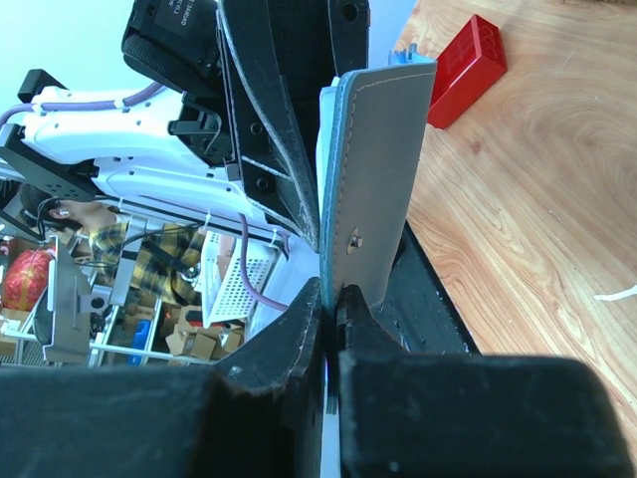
Question: What's farther from the viewpoint: the spot at pixel x=422, y=458 or the spot at pixel x=113, y=303?
Answer: The spot at pixel x=113, y=303 is farther.

Question: What's farther from the viewpoint: the spot at pixel x=278, y=66 or the spot at pixel x=350, y=162?
Answer: The spot at pixel x=278, y=66 is farther.

Question: What's farther from the viewpoint: the spot at pixel x=578, y=262 or the spot at pixel x=328, y=165?
Answer: The spot at pixel x=578, y=262 is farther.

Question: How far does the camera sit from the spot at pixel x=93, y=76? In m, please.
Answer: Estimated at 0.705 metres.

